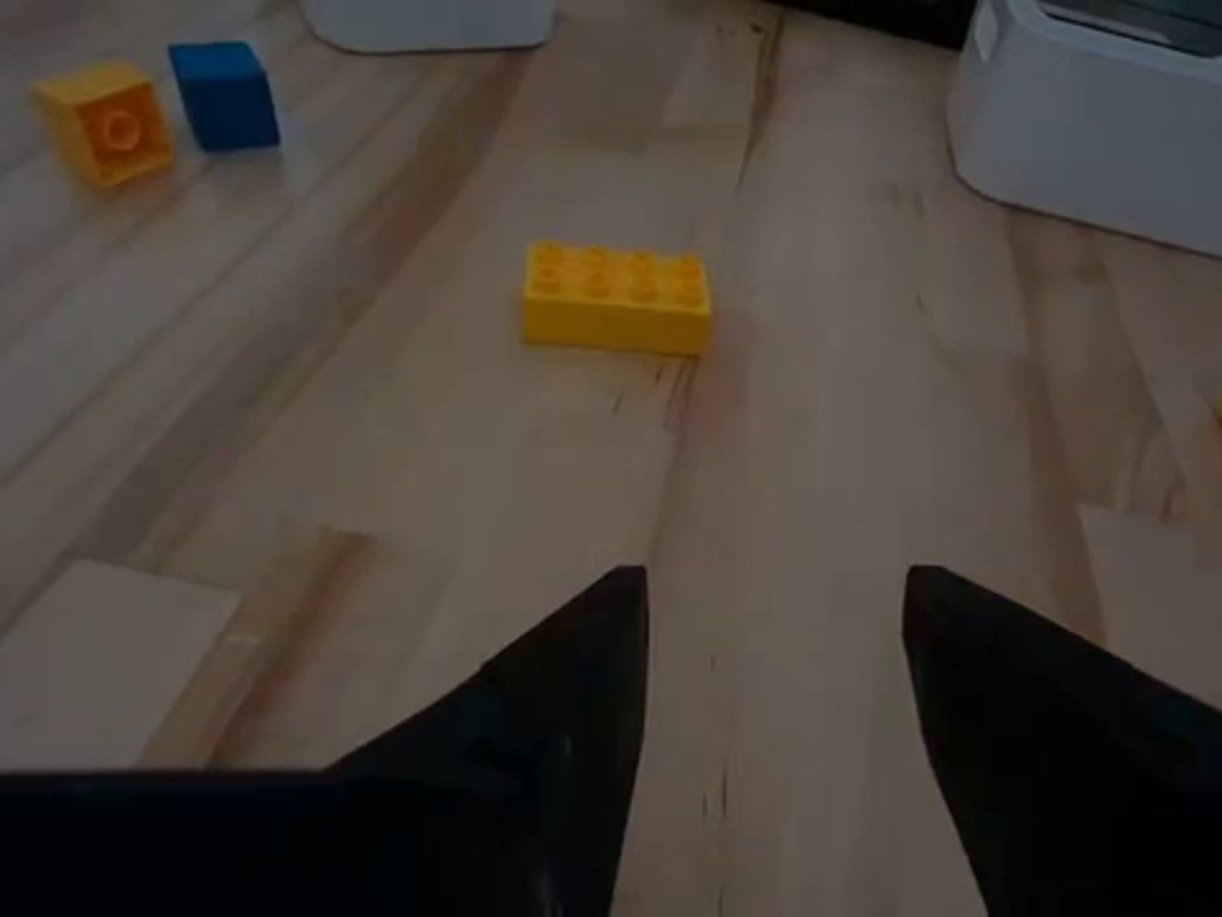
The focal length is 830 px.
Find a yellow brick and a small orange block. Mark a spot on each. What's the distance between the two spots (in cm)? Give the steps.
Yellow brick: at (619, 301), depth ≈ 27.7 cm
Small orange block: at (100, 105), depth ≈ 28.5 cm
Difference across the image ≈ 19.6 cm
Depth difference = 28.5 - 27.7 = 0.8 cm
Straight-line distance = √(difference across the image² + depth difference²) = √(19.6² + 0.8²) = 19.6 cm
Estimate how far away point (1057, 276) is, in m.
0.386
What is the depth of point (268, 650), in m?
0.193
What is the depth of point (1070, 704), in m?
0.068
